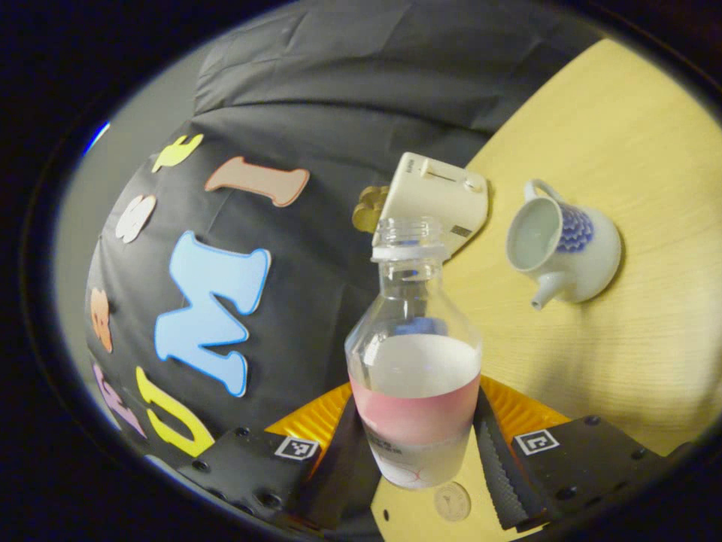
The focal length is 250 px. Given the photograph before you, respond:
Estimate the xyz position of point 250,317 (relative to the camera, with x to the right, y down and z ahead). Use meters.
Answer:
(-0.259, 0.116, 0.505)

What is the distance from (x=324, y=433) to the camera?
0.079 m

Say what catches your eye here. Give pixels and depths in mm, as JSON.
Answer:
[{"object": "lidless teapot", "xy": [566, 252], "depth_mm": 105}]

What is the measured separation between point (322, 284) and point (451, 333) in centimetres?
47.1

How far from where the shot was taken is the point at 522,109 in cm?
27.2

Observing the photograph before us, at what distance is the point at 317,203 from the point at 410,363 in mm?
584

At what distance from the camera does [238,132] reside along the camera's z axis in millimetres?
487

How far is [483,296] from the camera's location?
30.8cm

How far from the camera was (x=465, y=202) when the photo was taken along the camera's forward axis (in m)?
0.327

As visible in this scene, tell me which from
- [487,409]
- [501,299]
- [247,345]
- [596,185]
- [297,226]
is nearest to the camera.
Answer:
[487,409]

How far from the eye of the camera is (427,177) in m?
0.332

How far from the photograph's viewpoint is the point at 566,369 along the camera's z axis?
12.6 cm

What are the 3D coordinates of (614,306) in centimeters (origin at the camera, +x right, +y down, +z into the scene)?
(18.1, 2.9, 9.9)

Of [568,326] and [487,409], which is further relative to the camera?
[568,326]

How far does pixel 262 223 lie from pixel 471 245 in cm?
49.6

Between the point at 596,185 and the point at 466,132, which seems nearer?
the point at 596,185

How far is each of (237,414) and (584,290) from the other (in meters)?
0.682

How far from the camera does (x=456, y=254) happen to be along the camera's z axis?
454 mm
